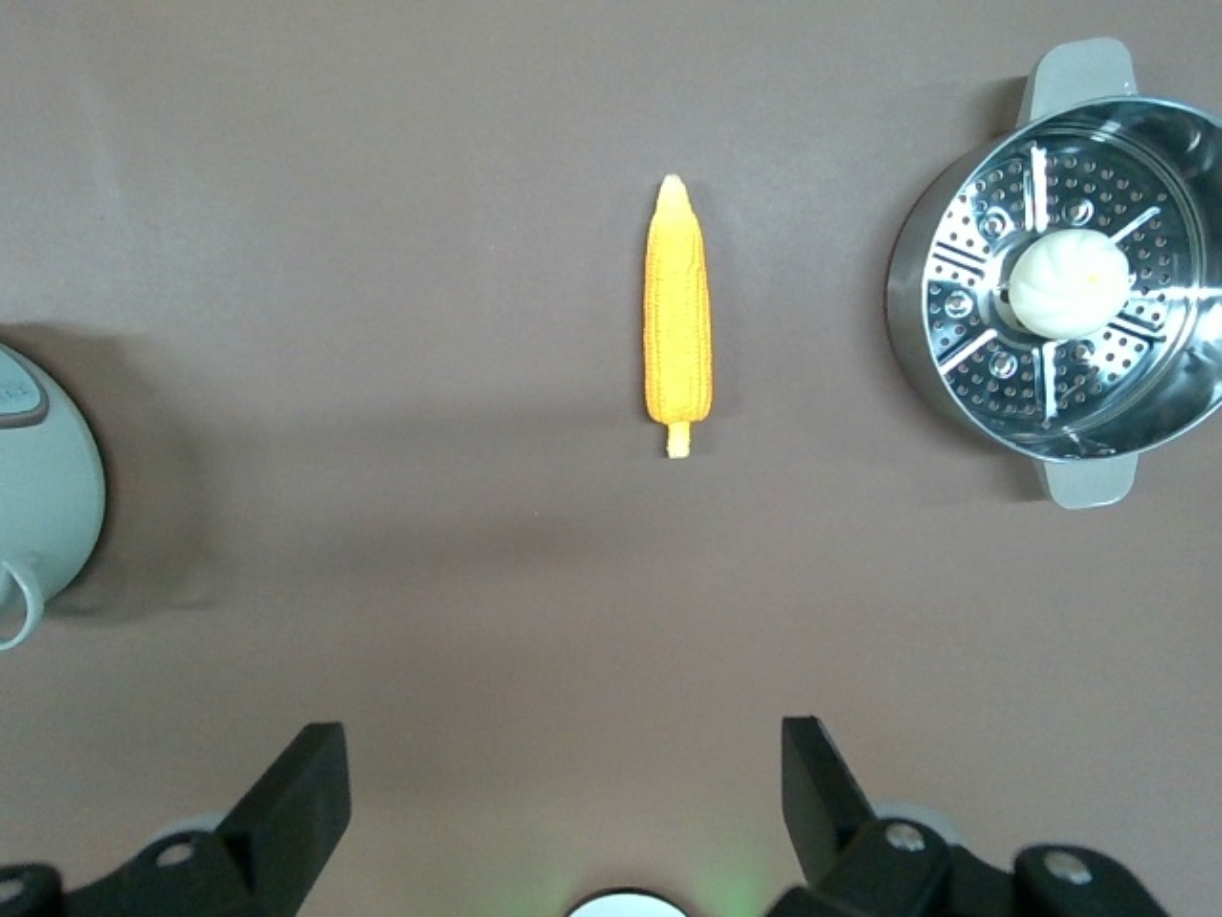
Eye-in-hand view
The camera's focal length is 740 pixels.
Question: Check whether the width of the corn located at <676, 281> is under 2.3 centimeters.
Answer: no

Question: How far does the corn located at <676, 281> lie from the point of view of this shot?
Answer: 53.3 centimeters or so.

